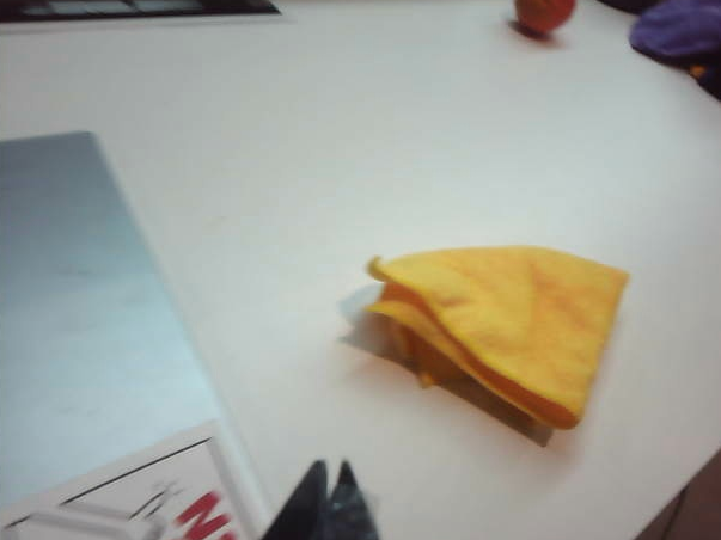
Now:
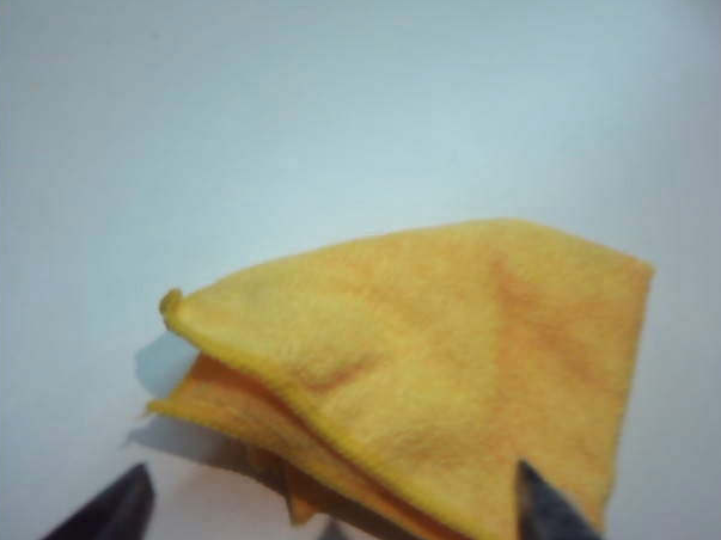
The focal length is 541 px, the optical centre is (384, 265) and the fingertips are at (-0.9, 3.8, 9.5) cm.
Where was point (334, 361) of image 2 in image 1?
[448, 294]
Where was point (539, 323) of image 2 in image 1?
[556, 296]
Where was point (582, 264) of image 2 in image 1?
[583, 270]
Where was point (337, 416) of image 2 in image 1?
[450, 318]
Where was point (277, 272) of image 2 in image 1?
[418, 256]
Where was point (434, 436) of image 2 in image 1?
[498, 338]
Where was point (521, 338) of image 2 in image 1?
[546, 303]
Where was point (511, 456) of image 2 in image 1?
[538, 356]
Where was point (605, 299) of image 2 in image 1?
[597, 288]
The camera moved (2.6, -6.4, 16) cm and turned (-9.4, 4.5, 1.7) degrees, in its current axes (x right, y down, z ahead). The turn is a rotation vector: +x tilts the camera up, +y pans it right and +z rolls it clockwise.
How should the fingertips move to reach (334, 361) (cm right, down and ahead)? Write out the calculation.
Match in image 1: (448, 294)
Lens distortion: small
With the camera's turn undone = (448, 294) rotated by (9.4, -4.5, -1.7) degrees = (405, 204)
Shift in y = 204 - 361 = -157 px
Pixels from centre = 204 - 265 = -61 px
Depth = (focal length * move down - pixels from centre * move ahead) / shift = (541 * (-6.4) - (-61) * 16) / (-157) = (-3462.4 - (-976)) / (-157) = -2486.4 / (-157) = 15.8 cm
Right of the camera = (x - centre x) * depth / focal length = (334 - 384) * 15.8 / 541 = -1.5 cm
Down from the camera = (y - centre y) * depth / focal length = (361 - 265) * 15.8 / 541 = 2.8 cm
Offset = (right, down, depth) - fingertips = (-1.5, 2.8, 15.8) - (-0.9, 3.8, 9.5) = (-0.6, -1.0, 6.3) cm
Between the fingers? no
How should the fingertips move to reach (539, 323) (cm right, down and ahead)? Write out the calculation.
Match in image 1: (556, 296)
Lens distortion: small
With the camera's turn undone = (556, 296) rotated by (9.4, -4.5, -1.7) degrees = (510, 203)
Shift in y = 203 - 323 = -120 px
Pixels from centre = 203 - 265 = -62 px
Depth = (focal length * move down - pixels from centre * move ahead) / shift = (541 * (-6.4) - (-62) * 16) / (-120) = (-3462.4 - (-992)) / (-120) = -2470.4 / (-120) = 20.6 cm
Right of the camera = (x - centre x) * depth / focal length = (539 - 384) * 20.6 / 541 = 5.9 cm
Down from the camera = (y - centre y) * depth / focal length = (323 - 265) * 20.6 / 541 = 2.2 cm
Offset = (right, down, depth) - fingertips = (5.9, 2.2, 20.6) - (-0.9, 3.8, 9.5) = (6.8, -1.6, 11.1) cm
Between the fingers? no
